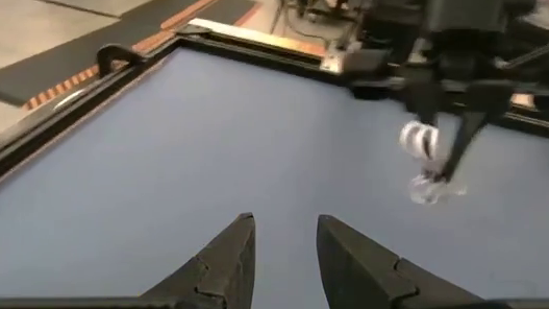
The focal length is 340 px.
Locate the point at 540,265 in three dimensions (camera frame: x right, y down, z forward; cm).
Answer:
(29.5, 12.4, 38.2)

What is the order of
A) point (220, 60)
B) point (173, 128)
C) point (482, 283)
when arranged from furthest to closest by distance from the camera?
point (220, 60), point (173, 128), point (482, 283)

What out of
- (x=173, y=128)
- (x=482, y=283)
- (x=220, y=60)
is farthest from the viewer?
(x=220, y=60)

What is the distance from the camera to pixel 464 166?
51.7cm

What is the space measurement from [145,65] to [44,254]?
39.0 cm

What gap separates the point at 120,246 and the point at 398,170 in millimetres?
369

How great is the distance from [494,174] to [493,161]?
3.8cm

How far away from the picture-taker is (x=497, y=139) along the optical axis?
59.7 centimetres

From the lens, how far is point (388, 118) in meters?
0.60

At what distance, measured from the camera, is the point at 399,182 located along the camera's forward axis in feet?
1.52

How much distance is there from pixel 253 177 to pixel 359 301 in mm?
353

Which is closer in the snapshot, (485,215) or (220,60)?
(485,215)

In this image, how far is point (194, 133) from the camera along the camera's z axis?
0.48 meters

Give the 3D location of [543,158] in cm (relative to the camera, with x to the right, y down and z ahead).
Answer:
(43.9, 0.7, 57.0)

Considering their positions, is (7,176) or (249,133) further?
(249,133)

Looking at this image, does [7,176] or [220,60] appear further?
[220,60]

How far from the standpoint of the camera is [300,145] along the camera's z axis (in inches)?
19.45

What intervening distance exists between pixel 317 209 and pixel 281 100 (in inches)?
9.95

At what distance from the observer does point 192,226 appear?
349mm

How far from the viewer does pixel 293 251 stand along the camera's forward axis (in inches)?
13.59

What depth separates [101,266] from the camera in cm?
29.6

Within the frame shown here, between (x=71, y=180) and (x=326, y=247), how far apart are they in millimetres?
372

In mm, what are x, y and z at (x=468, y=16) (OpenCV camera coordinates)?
(130, -92, 236)
